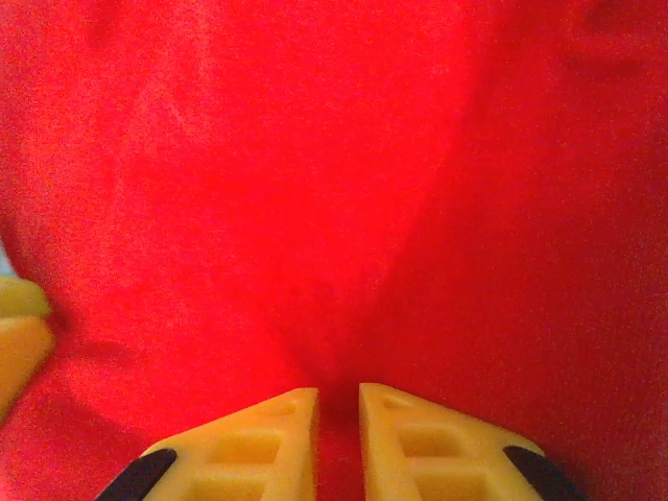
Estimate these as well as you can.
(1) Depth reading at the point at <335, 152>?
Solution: Approx. 0.098 meters.
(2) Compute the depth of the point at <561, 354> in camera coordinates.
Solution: Approx. 0.072 meters.
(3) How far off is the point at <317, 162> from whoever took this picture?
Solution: Approx. 0.100 meters.
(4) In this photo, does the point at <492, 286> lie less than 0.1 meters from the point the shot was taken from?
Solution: Yes.
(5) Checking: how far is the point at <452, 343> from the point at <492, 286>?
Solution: Approx. 0.014 meters.
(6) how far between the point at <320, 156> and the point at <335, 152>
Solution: Approx. 0.004 meters.
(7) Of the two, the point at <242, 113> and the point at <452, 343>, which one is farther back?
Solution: The point at <242, 113>.
